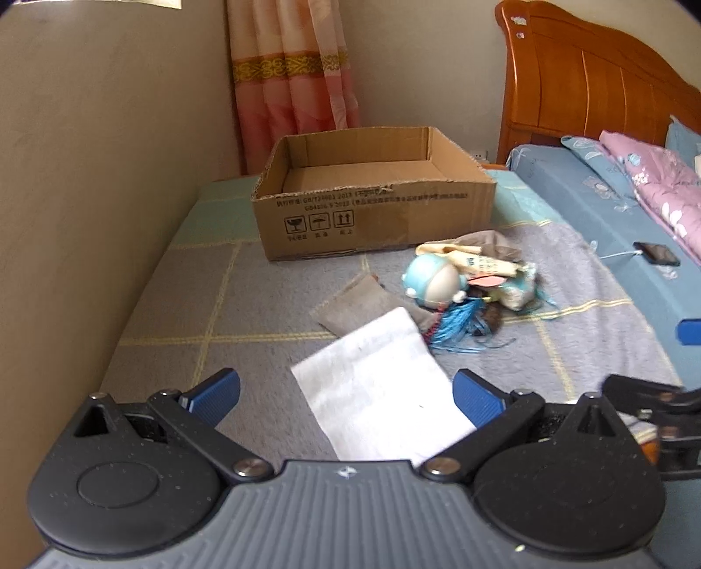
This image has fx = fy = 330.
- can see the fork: False
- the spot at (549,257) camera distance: 328 mm
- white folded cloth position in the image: (376,394)
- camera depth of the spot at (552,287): 295 mm
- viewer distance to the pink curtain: 686 mm
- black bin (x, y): Not visible
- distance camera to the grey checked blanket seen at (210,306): 306 mm
